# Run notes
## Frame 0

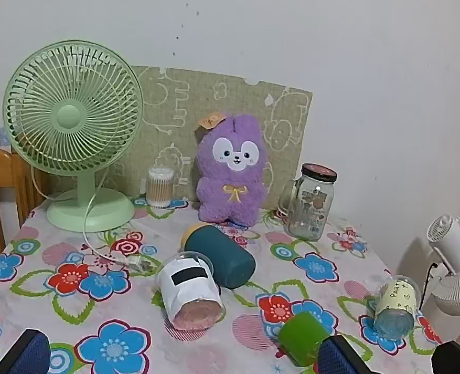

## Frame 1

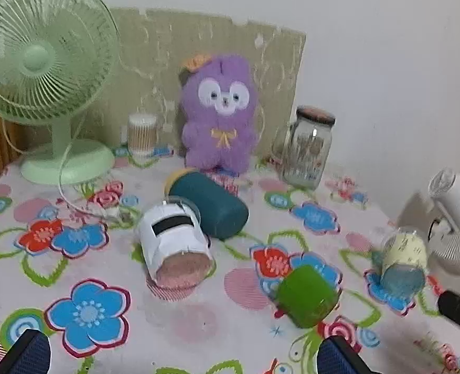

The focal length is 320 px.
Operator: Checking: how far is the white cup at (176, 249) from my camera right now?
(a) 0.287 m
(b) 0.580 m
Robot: (a)
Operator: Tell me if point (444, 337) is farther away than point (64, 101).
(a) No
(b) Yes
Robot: (a)
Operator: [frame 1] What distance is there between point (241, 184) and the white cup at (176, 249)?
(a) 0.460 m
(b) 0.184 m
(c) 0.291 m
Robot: (c)
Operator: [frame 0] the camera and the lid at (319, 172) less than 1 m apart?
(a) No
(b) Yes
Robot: (b)
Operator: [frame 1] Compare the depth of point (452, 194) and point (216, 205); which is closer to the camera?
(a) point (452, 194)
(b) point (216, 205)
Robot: (b)
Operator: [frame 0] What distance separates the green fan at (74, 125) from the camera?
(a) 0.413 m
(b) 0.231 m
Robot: (a)
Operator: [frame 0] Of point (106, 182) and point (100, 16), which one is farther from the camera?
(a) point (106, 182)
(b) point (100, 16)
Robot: (a)
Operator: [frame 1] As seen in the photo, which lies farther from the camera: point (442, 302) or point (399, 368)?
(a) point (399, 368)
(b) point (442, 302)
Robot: (a)
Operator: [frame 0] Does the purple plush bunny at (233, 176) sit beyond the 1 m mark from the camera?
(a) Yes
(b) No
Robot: (b)
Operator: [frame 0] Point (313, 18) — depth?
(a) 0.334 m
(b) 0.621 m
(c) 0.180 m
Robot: (b)
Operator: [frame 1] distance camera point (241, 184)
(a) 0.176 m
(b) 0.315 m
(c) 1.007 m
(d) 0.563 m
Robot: (d)
